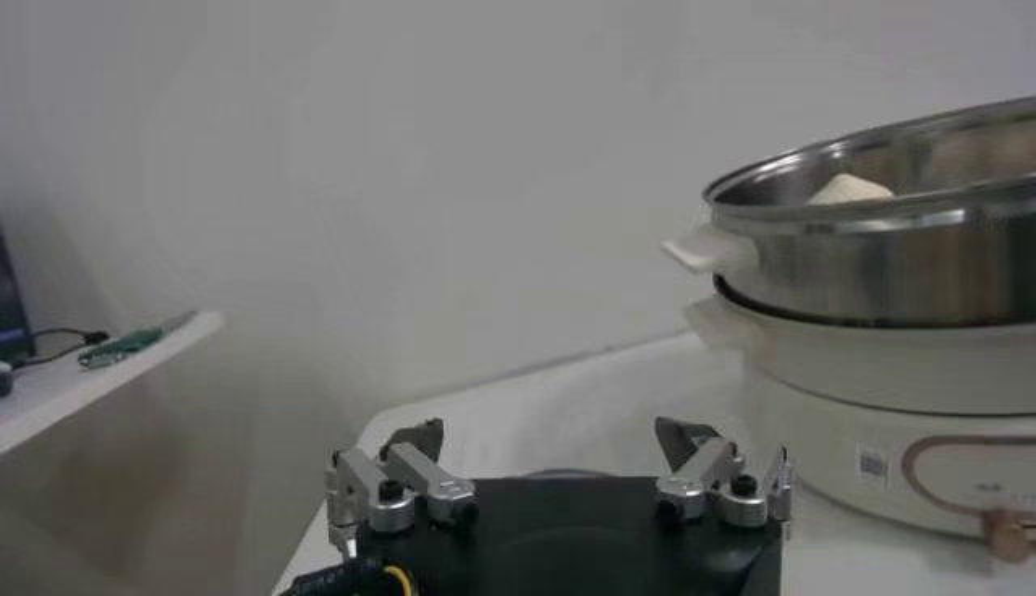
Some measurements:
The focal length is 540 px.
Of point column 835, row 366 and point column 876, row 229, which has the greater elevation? point column 876, row 229
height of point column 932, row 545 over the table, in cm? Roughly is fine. 0 cm
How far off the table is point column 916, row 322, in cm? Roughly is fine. 15 cm
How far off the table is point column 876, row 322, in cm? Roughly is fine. 15 cm
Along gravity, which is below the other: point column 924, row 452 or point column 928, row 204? point column 924, row 452
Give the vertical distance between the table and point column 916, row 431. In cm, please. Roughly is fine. 8 cm
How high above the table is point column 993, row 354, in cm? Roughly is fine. 13 cm
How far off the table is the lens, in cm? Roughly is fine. 29 cm
